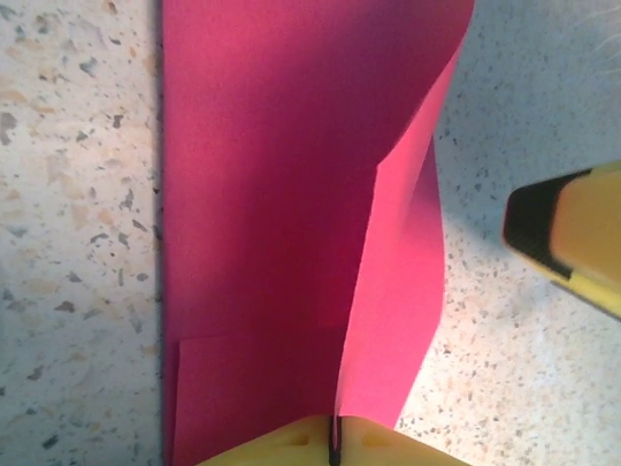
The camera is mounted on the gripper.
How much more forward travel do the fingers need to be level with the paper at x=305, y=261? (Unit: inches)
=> About 1.1 in
